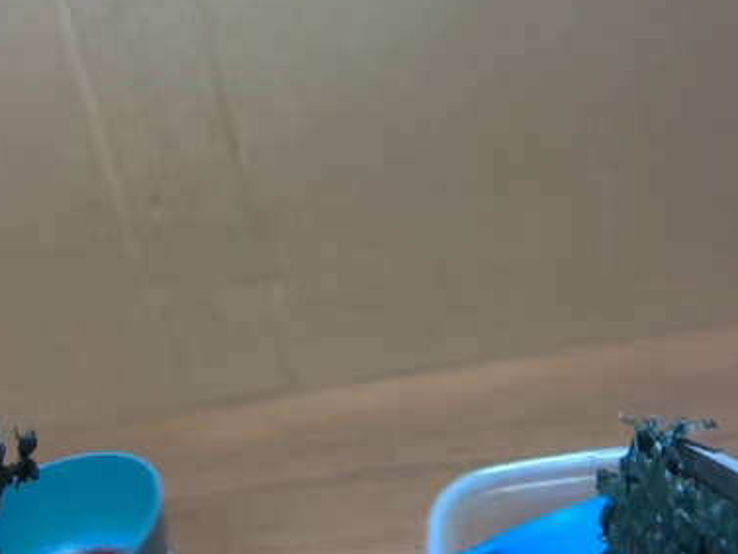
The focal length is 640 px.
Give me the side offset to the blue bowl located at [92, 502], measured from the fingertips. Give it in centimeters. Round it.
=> left 15
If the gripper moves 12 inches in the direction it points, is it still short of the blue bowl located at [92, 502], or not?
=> No.
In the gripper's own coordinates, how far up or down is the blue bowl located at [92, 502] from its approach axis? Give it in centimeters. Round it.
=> down 26
